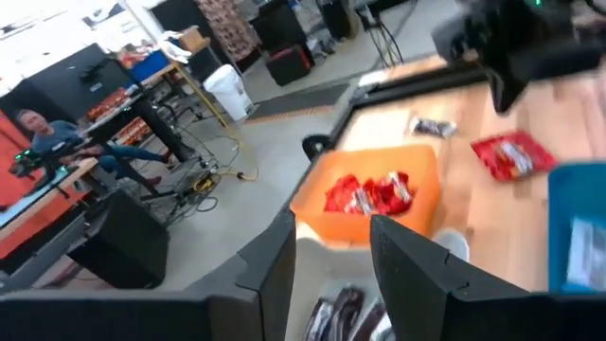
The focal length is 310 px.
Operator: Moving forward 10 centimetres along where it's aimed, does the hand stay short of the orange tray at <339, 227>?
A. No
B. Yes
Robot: B
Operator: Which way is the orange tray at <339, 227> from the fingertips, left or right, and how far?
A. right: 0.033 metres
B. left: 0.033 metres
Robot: A
